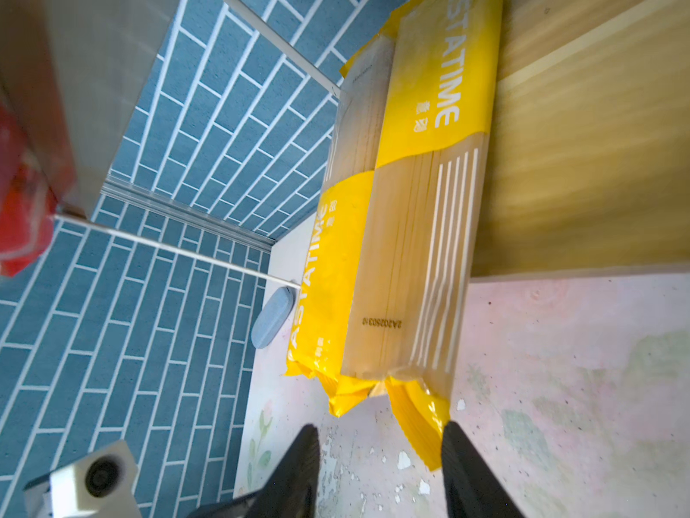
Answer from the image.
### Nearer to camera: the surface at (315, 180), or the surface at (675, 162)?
The surface at (675, 162)

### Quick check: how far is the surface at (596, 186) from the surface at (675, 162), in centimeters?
Around 2.5 cm

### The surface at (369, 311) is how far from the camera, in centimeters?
Around 17.1 cm

